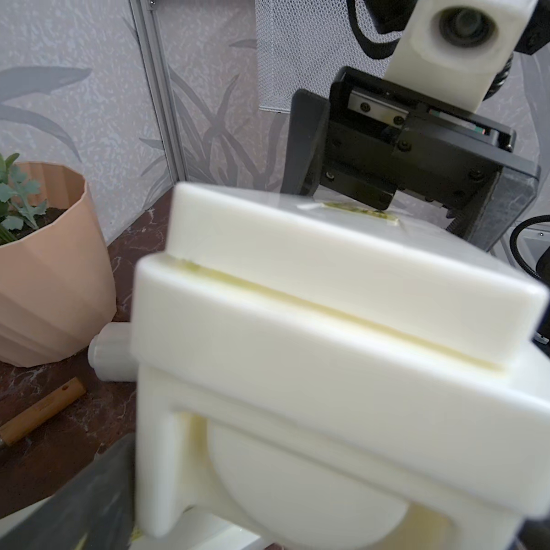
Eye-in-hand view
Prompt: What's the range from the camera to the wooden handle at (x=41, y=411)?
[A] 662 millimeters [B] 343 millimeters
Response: B

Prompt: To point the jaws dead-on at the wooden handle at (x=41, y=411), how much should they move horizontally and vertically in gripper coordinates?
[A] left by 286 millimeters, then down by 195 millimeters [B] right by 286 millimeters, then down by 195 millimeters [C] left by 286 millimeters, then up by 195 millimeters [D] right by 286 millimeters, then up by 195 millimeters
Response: A

